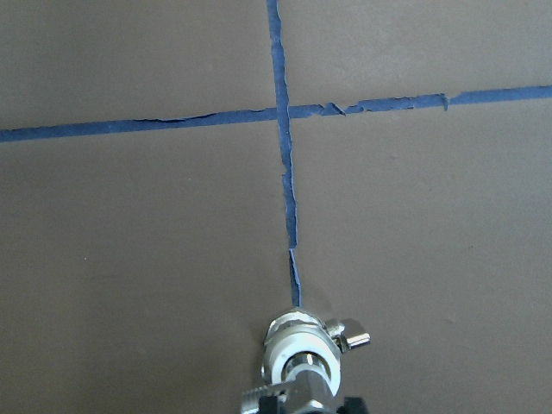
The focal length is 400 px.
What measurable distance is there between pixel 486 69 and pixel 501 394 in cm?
24.3

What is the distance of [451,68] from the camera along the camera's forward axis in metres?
0.31

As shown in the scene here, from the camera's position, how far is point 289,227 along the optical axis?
300 millimetres

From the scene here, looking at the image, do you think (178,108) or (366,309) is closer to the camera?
(366,309)

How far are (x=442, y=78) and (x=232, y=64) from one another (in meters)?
0.17

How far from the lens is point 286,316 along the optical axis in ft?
0.94

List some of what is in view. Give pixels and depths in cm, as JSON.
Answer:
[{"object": "valve", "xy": [291, 343], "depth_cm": 23.5}]

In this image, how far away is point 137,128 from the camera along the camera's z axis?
312mm

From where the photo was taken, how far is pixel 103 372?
28.9 centimetres

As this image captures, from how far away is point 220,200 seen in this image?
0.996 ft

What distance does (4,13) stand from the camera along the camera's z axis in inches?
12.89

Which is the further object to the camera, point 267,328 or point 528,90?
point 528,90

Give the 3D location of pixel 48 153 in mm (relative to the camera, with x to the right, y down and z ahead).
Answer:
(-178, -41, 311)

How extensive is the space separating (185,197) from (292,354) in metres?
0.14

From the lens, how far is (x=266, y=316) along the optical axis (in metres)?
0.29

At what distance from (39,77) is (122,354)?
227 millimetres

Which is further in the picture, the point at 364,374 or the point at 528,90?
the point at 528,90

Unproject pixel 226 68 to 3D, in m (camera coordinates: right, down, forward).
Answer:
(-0.040, -0.109, 0.317)
